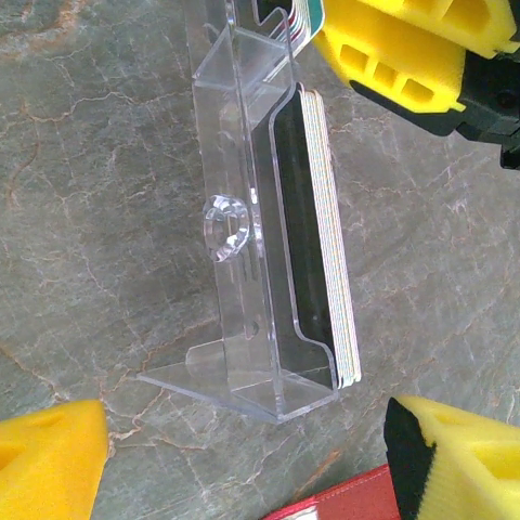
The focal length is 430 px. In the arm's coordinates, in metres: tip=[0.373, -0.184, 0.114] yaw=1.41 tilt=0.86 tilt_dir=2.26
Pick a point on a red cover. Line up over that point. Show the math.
Red cover: at (364, 497)
Where the gripper would land: (99, 377)
Error right in the image ≈ 0.142 m
Error up in the image ≈ -0.074 m
Image right, in the arm's axes = (cos(yaw), sin(yaw)) = (cos(1.41), sin(1.41)) = (0.160, 0.987)
Image up, in the arm's axes = (-sin(yaw), cos(yaw)) = (-0.987, 0.160)
Move = error right × image right + error up × image up = 0.142 × (0.160, 0.987) + (-0.074) × (-0.987, 0.160) = (0.096, 0.128) m
Target = tip + move = (0.373, -0.184) + (0.096, 0.128) = (0.469, -0.056) m
Length of the move = √(0.096² + 0.128²) = 0.160 m
Lined up to begin with (within 0.02 m)? 0.160 ≥ 0.02, so no
